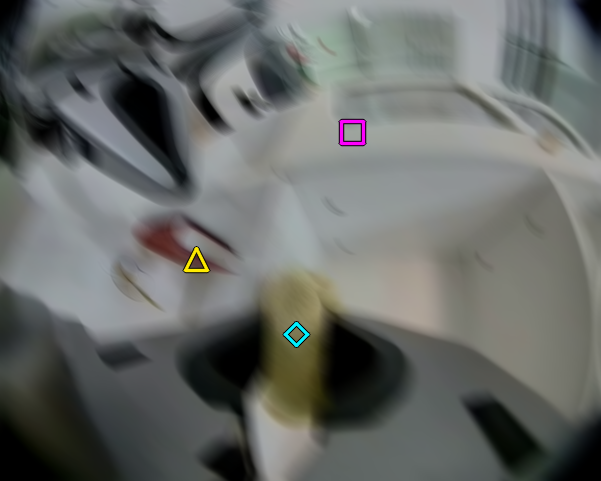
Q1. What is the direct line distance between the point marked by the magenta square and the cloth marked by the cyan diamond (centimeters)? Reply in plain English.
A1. About 17.2 centimeters apart.

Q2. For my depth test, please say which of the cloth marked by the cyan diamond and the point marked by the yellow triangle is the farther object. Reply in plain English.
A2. The point marked by the yellow triangle, it's more distant.

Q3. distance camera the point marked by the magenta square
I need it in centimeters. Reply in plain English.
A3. Roughly 12.9 centimeters.

